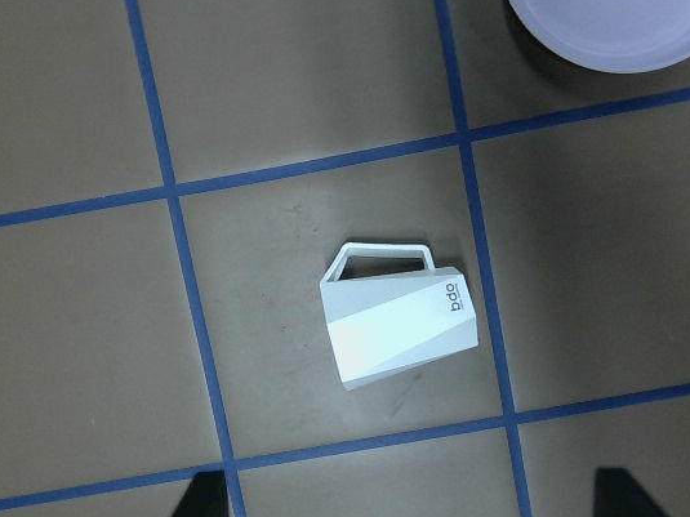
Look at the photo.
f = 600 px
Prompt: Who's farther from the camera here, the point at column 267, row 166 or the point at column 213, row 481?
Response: point at column 267, row 166

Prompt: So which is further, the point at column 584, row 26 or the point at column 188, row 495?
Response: point at column 584, row 26

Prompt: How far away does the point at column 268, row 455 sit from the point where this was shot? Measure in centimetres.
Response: 51.1

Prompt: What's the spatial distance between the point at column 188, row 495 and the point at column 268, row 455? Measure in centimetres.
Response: 39.8

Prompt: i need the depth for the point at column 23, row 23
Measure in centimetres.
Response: 48.3

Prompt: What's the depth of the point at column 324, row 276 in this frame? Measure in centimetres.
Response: 49.2

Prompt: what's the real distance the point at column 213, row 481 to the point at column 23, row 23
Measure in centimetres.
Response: 47.6

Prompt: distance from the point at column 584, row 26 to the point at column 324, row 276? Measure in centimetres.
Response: 28.4

